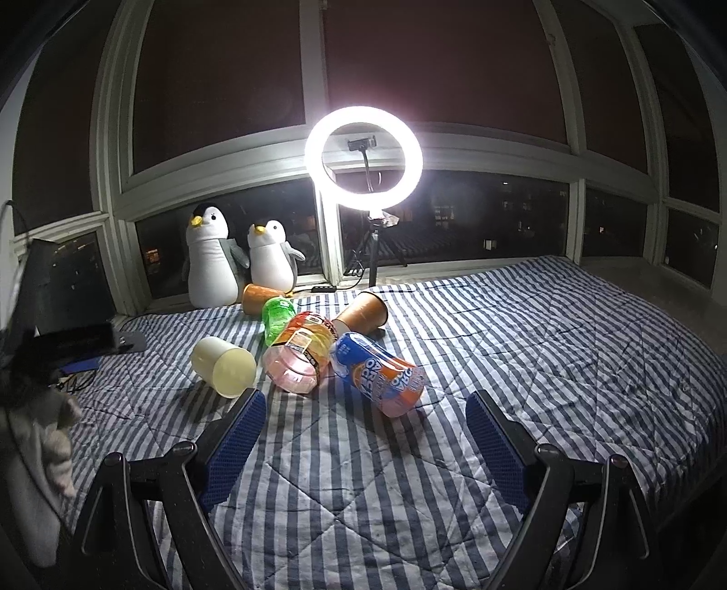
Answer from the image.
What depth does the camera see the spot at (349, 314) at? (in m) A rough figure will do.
~0.47 m
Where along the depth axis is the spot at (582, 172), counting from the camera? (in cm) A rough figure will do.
~70 cm
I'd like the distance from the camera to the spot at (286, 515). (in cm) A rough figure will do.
~21 cm
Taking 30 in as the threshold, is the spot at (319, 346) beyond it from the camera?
No
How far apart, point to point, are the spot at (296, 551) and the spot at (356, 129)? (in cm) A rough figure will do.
~82 cm
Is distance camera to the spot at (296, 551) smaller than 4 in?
No
